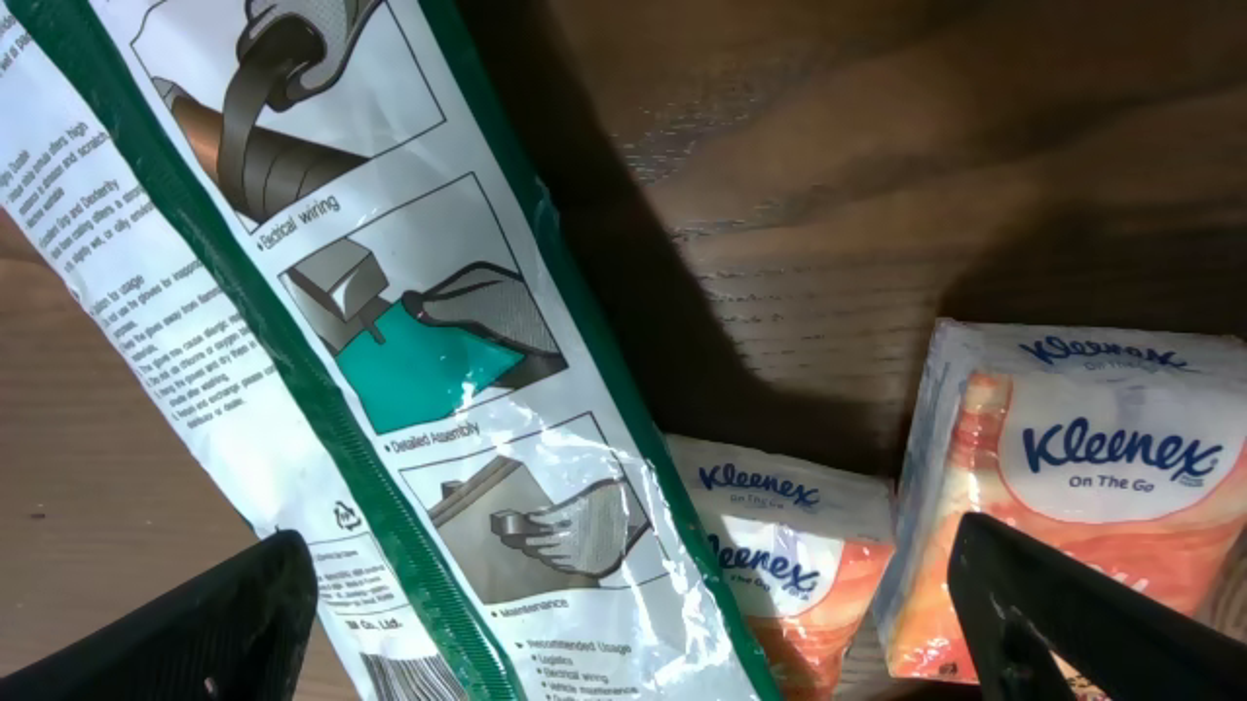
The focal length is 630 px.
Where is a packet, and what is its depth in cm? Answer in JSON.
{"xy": [793, 515], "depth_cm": 12.8}
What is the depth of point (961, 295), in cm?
12.4
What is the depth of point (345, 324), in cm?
12.3
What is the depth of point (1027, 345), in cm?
11.0
